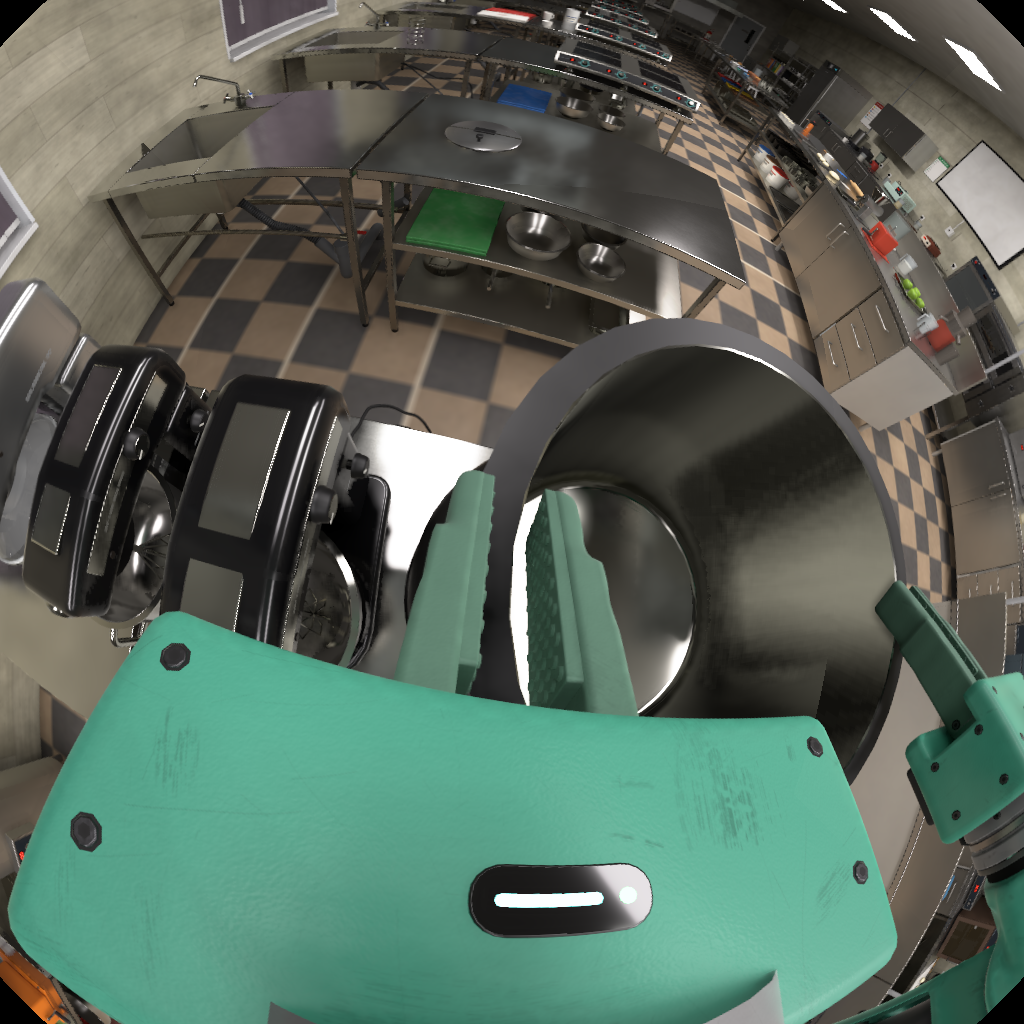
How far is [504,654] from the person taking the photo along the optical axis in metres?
0.120

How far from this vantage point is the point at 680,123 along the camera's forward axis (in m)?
1.446

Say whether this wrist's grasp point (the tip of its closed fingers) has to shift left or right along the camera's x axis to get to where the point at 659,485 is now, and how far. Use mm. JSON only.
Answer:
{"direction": "right", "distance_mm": 127}

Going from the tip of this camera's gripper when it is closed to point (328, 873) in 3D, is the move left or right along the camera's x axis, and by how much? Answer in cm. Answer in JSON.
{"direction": "left", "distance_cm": 1.6}

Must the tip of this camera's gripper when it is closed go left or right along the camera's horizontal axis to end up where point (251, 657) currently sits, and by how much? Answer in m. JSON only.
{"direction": "left", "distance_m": 0.031}

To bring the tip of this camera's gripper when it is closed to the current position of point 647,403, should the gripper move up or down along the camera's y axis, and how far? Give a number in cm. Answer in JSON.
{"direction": "up", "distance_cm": 5.3}

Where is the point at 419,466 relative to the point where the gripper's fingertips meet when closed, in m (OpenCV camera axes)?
(-0.152, -0.066, 0.526)

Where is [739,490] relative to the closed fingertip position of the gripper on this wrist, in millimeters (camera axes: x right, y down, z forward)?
(169, -7, 132)

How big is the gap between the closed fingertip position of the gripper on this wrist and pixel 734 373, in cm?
13.9

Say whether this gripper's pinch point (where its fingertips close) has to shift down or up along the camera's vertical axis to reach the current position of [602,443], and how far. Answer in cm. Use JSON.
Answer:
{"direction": "up", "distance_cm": 3.9}

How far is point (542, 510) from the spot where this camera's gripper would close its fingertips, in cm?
2.8

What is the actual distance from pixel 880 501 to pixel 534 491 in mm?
266

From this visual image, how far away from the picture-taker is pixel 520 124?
101.1cm

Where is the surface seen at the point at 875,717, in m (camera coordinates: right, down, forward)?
(0.193, 0.109, 0.142)

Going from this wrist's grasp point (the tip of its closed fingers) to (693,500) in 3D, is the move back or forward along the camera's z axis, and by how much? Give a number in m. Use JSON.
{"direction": "forward", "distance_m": 0.183}

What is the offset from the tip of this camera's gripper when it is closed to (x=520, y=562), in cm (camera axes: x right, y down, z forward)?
(0.7, 5.1, 19.9)

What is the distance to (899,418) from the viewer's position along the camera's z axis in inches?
73.14

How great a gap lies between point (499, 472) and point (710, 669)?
0.953ft

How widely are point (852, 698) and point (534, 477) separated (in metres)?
0.256

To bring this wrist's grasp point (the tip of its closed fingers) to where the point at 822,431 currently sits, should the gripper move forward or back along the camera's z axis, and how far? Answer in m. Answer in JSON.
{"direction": "forward", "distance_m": 0.044}
